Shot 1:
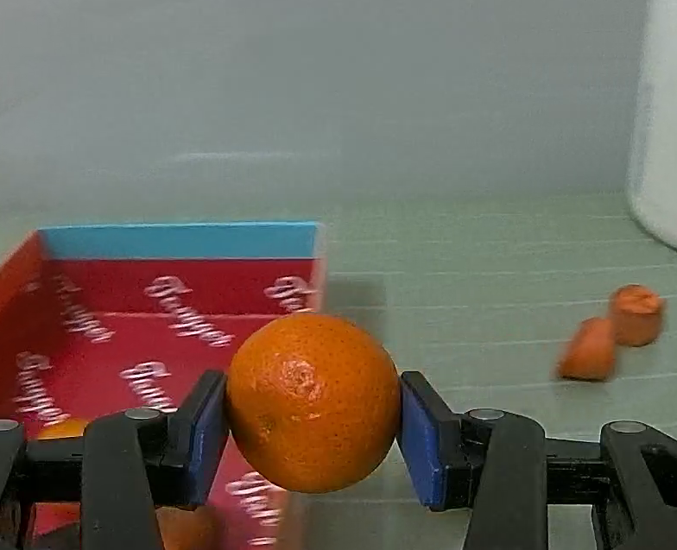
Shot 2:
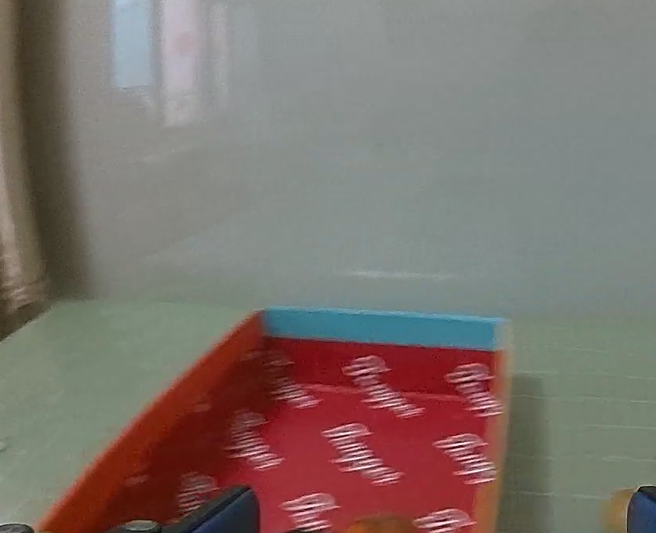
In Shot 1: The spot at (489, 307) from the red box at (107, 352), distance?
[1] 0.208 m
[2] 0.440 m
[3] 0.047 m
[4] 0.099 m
[1]
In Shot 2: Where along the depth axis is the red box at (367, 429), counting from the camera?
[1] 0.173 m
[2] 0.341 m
[2]
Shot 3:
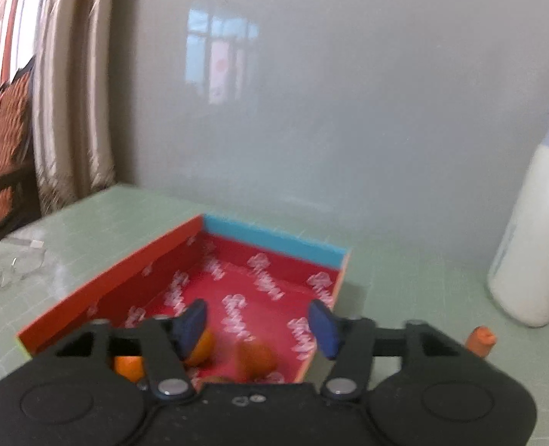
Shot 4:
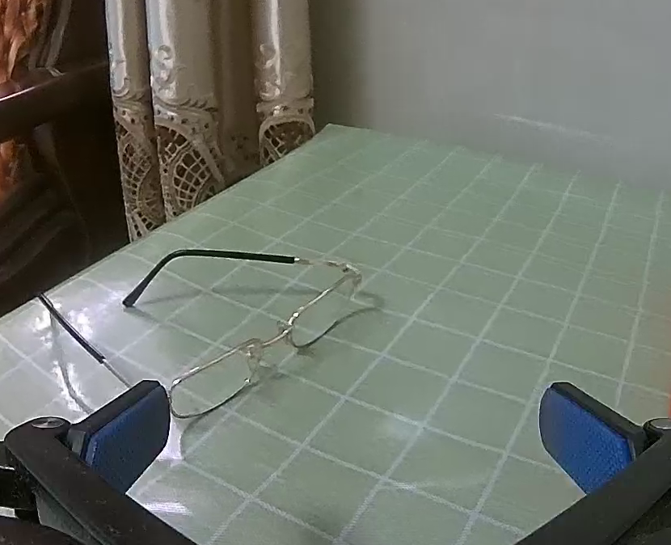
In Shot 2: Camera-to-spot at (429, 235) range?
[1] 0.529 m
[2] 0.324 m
[1]
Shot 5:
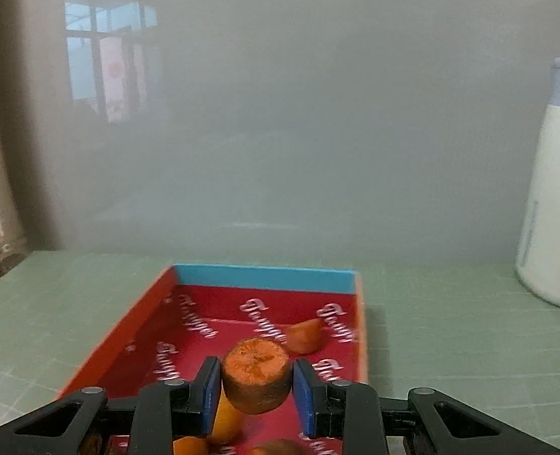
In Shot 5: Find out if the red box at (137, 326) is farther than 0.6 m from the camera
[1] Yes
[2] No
[2]
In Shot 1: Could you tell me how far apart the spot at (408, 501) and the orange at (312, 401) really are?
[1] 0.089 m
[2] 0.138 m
[2]
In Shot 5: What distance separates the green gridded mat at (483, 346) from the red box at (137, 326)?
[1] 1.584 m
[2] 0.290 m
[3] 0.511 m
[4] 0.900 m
[2]
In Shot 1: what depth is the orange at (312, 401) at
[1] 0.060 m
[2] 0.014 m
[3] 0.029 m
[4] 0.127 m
[4]
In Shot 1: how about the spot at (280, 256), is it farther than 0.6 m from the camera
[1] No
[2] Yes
[1]
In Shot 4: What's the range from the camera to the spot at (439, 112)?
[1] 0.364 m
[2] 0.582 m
[2]
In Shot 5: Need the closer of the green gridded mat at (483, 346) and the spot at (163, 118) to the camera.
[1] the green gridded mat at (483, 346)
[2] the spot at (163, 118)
[1]
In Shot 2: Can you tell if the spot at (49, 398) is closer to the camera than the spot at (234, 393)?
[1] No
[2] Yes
[1]
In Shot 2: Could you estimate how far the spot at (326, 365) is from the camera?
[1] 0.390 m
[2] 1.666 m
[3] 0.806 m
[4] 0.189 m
[1]
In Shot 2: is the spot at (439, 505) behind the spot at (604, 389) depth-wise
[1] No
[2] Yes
[1]
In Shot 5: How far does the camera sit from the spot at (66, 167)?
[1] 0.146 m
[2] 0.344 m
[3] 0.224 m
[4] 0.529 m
[4]
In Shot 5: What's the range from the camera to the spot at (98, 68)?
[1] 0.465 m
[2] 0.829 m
[1]
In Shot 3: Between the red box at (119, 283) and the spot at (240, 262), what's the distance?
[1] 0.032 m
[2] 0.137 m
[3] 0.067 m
[2]
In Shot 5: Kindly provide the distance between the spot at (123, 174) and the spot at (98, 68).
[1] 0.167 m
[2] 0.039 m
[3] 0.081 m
[1]
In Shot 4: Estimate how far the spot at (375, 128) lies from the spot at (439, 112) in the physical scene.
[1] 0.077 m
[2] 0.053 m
[1]
